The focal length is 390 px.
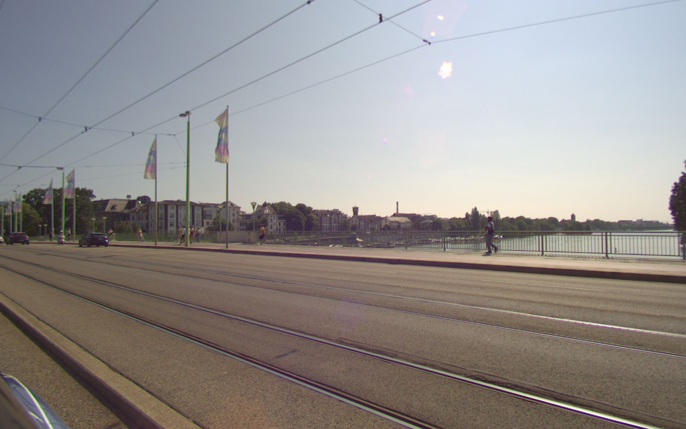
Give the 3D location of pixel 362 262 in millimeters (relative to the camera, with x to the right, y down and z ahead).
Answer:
(930, 2183, 18229)

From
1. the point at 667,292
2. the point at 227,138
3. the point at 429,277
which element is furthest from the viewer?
the point at 227,138

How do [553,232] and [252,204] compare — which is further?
[252,204]

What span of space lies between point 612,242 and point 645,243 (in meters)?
1.14

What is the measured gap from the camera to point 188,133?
31827 millimetres

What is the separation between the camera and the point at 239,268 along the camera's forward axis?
14870mm

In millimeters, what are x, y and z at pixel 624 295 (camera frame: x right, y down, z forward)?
(6076, 1707, 8313)

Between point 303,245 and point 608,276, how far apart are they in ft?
66.9

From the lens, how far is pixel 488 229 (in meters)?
18.8

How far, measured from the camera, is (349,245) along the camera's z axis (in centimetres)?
2557

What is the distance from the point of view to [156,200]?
35643mm

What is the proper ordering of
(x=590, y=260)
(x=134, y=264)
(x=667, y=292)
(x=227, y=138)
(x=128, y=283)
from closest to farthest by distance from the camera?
(x=667, y=292), (x=128, y=283), (x=590, y=260), (x=134, y=264), (x=227, y=138)

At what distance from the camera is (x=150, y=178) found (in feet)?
116

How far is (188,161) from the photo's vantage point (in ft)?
104

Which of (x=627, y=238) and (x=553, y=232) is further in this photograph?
(x=553, y=232)

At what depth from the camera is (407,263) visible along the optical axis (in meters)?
16.6

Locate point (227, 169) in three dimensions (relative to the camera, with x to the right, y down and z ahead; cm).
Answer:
(-820, -313, 2760)

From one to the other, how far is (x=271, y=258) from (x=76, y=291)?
12.3 meters

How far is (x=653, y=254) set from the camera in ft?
49.7

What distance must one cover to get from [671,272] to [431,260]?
25.4ft

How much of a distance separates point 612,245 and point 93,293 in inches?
721

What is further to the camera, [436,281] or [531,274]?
[531,274]

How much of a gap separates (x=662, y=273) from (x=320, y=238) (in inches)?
777
